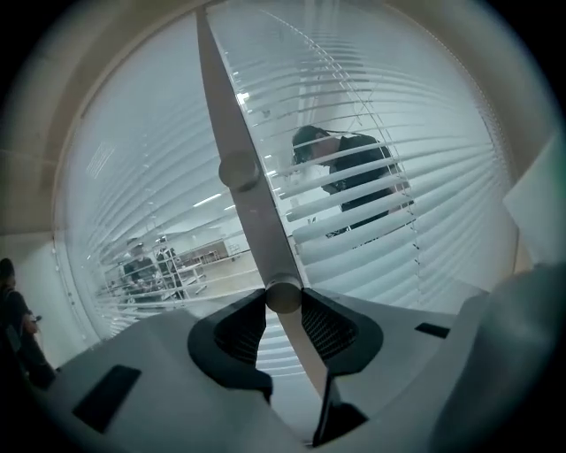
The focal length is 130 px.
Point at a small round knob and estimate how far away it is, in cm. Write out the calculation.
Position in the image: (283, 294)
Edge pixels: (265, 293), (301, 293)
Apparent size = 301 - 265 = 36 px
True size ≈ 2.6 cm
Depth = focal length × true size / apparent size = 130 × 2.6 / 36 = 9.4 cm
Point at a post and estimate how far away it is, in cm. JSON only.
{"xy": [226, 106], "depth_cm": 11.0}
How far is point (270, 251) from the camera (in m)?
0.10
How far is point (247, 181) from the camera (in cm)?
9.7
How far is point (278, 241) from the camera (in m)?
0.10
